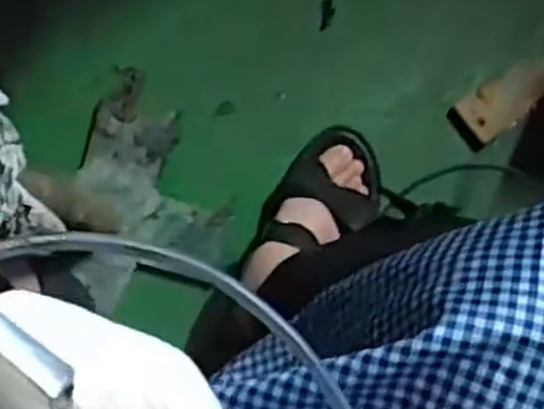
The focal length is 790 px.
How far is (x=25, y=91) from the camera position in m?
0.896

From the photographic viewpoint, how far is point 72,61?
2.996 feet

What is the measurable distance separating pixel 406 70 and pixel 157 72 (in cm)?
28.8

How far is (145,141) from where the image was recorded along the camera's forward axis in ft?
2.935

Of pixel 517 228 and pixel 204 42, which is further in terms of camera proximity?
pixel 204 42

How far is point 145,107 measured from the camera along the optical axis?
90.0 cm

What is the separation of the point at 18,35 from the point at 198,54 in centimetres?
21.0

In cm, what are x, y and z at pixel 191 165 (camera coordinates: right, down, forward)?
(-9.0, -4.3, 89.5)

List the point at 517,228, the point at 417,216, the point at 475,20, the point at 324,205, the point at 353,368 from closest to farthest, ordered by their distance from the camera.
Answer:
the point at 353,368, the point at 517,228, the point at 417,216, the point at 324,205, the point at 475,20

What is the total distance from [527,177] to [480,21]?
0.188 metres

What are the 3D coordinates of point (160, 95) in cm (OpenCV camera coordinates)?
(-12.6, -12.4, 91.0)

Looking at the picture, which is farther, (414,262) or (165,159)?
(165,159)

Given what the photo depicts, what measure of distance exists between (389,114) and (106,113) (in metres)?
0.322

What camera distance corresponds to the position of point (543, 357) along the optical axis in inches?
15.32

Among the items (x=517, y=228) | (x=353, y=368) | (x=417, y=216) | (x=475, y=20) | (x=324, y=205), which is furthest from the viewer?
(x=475, y=20)

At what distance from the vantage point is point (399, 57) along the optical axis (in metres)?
0.924

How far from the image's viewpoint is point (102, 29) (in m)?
0.933

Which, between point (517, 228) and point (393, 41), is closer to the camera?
point (517, 228)

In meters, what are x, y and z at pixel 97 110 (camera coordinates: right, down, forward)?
(-0.192, -0.104, 0.888)

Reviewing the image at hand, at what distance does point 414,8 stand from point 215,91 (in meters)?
0.250

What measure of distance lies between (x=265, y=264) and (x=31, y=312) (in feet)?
1.704

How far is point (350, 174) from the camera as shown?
86.6 centimetres

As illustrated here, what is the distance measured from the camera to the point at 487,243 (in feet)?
1.474
